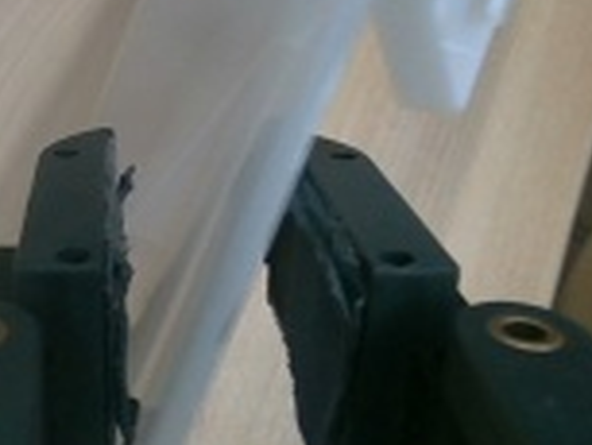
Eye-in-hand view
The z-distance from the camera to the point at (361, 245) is 8.2 cm.
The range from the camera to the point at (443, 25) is 14.4 cm.
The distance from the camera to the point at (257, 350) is 18.9 cm.
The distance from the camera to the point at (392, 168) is 21.4 cm.
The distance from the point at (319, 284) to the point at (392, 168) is 13.1 cm.
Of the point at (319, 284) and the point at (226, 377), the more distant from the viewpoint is the point at (226, 377).
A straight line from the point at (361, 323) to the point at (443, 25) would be 7.9 cm long.
